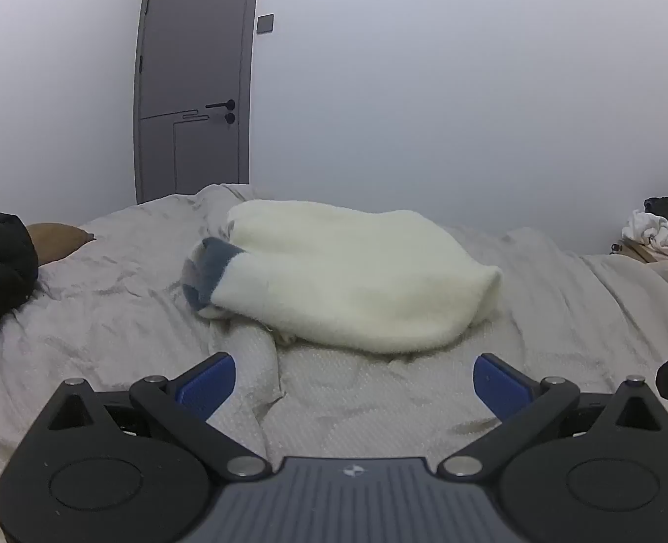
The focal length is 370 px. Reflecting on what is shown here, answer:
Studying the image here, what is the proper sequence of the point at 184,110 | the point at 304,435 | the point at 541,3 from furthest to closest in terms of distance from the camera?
the point at 184,110, the point at 541,3, the point at 304,435

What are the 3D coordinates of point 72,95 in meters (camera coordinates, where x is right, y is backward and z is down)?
(-1.453, -1.432, -0.952)

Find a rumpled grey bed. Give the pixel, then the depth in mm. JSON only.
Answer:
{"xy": [110, 315], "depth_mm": 478}

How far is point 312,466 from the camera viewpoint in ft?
0.204

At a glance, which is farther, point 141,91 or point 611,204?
point 141,91

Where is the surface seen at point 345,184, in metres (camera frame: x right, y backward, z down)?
(0.043, -1.423, -0.346)

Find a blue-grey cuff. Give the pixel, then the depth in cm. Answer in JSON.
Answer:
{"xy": [209, 269], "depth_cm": 49.3}

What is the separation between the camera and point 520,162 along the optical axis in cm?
108.9

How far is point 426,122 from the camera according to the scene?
47.17 inches

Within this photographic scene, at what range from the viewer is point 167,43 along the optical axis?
1590 mm

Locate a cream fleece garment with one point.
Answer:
[356,276]

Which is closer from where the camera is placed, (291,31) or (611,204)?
(611,204)

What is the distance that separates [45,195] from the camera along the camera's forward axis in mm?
1455

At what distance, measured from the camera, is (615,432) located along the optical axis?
0.185 feet

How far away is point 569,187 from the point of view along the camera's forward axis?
40.67 inches

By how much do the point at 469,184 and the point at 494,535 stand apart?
1.291m

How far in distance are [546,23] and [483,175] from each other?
0.630m

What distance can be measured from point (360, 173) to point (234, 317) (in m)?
1.033

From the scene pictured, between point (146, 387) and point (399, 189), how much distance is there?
132.4cm

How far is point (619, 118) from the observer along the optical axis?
2.849 ft
